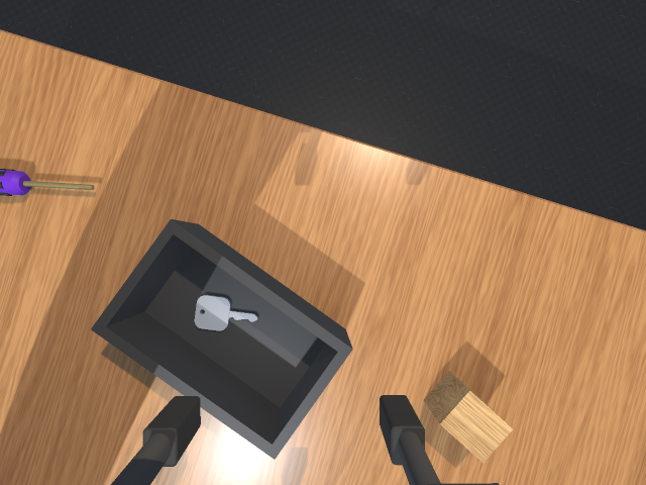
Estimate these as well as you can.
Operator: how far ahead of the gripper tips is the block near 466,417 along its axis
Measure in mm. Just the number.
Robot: 119
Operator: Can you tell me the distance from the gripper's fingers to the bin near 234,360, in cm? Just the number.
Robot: 16.9
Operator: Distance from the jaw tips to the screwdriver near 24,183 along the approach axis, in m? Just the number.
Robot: 0.148
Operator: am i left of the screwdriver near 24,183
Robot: No
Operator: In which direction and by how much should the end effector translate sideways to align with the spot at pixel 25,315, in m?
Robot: 0.226 to the left
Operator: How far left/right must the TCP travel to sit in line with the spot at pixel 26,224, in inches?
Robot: 8.9 to the left
